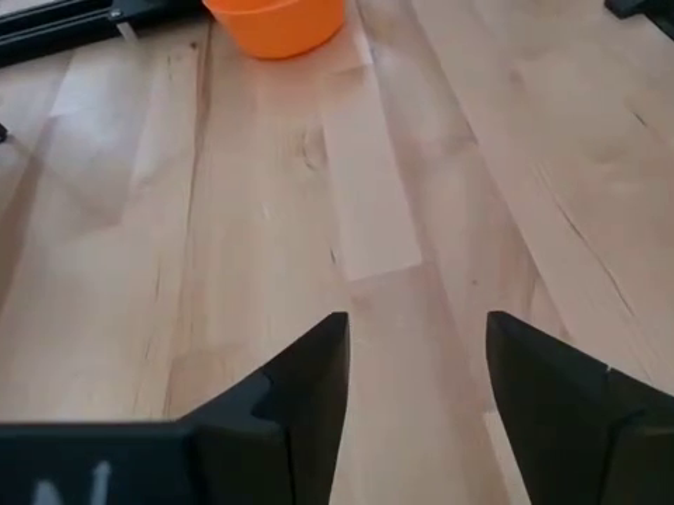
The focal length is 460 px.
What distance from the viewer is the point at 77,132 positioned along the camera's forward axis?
39.0cm

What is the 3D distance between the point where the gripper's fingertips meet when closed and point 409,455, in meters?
0.096

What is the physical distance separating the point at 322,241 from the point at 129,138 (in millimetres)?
204

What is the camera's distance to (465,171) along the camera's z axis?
10.28 inches

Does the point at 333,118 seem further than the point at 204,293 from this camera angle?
Yes

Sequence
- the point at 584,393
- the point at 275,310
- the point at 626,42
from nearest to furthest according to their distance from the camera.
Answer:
the point at 584,393 → the point at 275,310 → the point at 626,42

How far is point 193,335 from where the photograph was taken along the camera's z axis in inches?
9.52

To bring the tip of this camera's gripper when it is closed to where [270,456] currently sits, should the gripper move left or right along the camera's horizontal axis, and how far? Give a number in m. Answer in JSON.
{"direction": "left", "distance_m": 0.028}

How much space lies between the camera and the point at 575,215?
0.738ft

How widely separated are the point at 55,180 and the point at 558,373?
383mm

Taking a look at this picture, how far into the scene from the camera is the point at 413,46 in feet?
1.149

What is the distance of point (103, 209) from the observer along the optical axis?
1.056 feet

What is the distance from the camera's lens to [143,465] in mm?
36

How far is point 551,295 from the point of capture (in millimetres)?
203

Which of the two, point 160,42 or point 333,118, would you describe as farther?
point 160,42

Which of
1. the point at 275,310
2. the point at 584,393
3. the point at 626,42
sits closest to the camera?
the point at 584,393

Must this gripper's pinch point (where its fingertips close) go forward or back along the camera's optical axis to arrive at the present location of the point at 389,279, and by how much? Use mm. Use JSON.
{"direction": "forward", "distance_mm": 123}

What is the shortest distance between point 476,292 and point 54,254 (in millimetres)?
265

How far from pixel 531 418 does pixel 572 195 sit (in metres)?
0.189

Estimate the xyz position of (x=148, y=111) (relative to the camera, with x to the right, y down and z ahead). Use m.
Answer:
(-0.152, -0.114, 0.383)

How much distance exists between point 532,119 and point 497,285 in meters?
0.123

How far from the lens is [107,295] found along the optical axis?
0.900 ft

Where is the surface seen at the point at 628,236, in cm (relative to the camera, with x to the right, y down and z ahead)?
(14.3, -0.8, 21.0)

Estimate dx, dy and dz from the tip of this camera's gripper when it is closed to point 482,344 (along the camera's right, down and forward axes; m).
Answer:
(0.045, 0.021, 0.091)

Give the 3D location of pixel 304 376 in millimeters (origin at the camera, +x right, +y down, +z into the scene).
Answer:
(-5, 20, 73)

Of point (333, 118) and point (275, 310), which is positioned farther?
point (333, 118)

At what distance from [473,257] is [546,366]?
159 millimetres
